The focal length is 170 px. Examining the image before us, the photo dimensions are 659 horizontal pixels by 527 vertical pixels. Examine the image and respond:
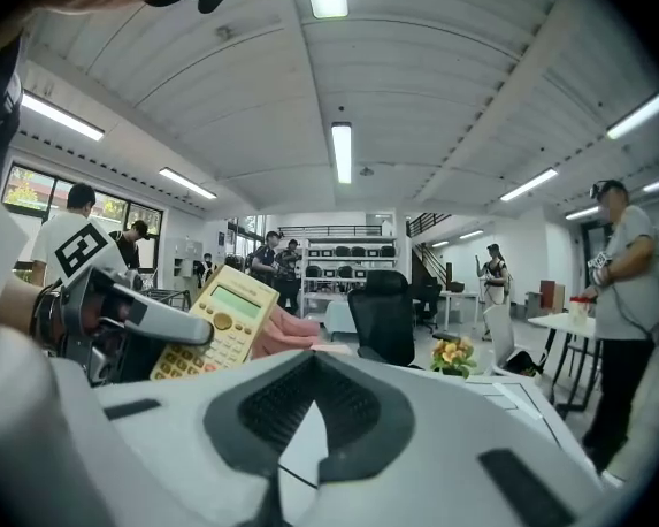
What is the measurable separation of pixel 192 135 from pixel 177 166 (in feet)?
2.938

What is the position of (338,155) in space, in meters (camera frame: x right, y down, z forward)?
(0.122, -1.281, 1.887)

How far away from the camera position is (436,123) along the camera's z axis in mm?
1616

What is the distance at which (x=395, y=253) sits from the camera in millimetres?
3399

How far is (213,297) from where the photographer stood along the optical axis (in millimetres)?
157

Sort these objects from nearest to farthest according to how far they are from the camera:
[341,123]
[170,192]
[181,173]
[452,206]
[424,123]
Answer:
[341,123] < [424,123] < [181,173] < [170,192] < [452,206]

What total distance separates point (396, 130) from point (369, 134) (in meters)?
0.341

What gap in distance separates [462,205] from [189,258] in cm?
684.7

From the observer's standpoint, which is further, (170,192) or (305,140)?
(170,192)

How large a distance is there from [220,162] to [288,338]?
2831 millimetres

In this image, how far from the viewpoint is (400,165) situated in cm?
251.4

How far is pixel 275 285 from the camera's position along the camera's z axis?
2.878 m

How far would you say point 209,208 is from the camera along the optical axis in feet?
13.011

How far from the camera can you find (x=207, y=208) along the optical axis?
393.8 centimetres

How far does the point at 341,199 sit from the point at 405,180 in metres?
1.447

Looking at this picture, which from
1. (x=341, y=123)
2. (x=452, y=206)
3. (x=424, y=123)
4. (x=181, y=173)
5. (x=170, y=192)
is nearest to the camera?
(x=341, y=123)

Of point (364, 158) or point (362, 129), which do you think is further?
point (364, 158)

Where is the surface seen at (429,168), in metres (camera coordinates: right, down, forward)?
(1.718, -1.615, 2.558)

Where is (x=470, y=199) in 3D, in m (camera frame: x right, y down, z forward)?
(3.269, -1.474, 3.302)

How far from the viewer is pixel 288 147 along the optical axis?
84.53 inches

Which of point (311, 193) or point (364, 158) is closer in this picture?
point (364, 158)

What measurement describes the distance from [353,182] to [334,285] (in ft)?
7.412

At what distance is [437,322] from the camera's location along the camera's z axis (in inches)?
128.42
